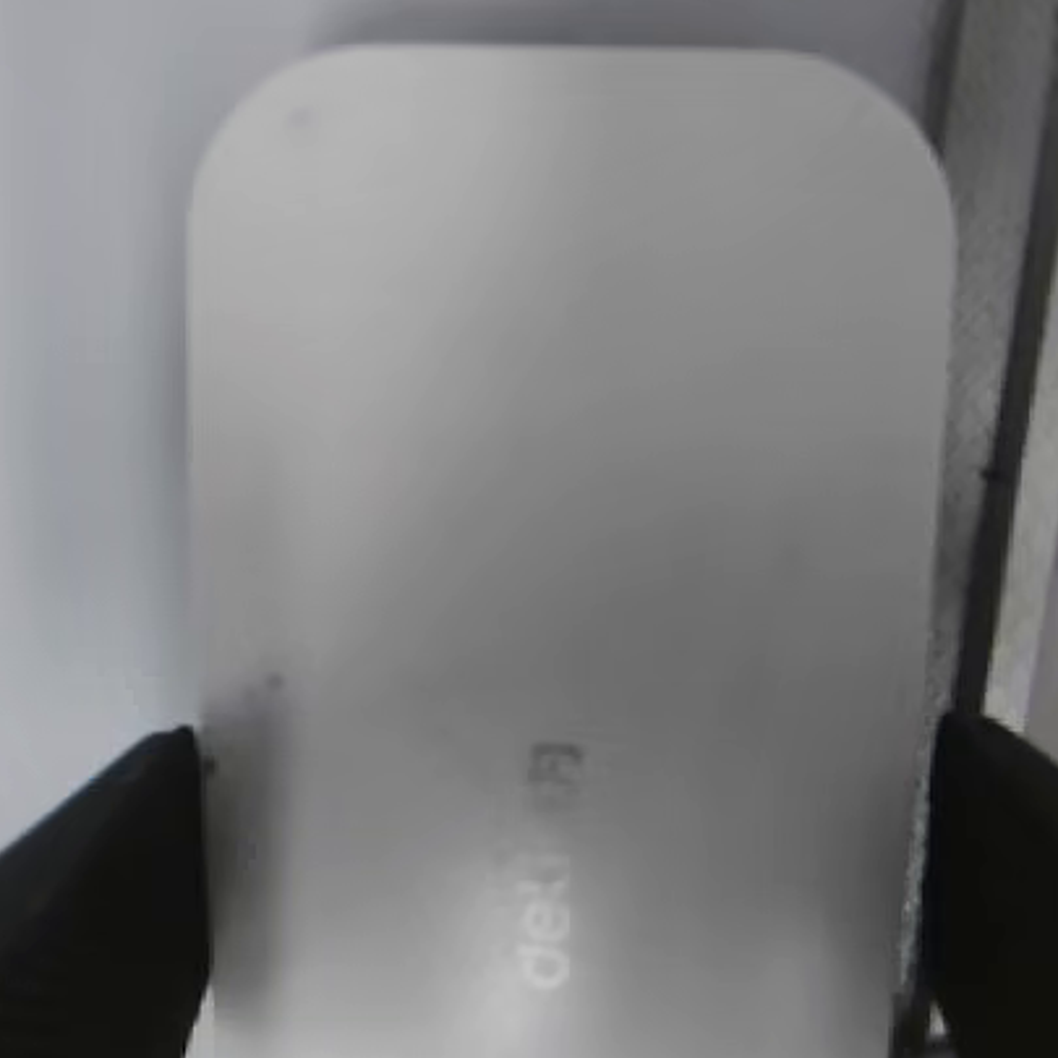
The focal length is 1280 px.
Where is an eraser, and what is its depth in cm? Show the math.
Pixel: (570, 536)
Endpoints: (199, 630), (928, 630)
Apparent size = 928 - 199 = 729 px
Actual size ≈ 6.3 cm
Depth = focal length * actual size / apparent size = 1280 * 6.3 / 729 = 11.1 cm
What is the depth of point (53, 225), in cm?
14.0
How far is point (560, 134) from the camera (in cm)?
10.5
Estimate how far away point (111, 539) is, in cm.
14.8
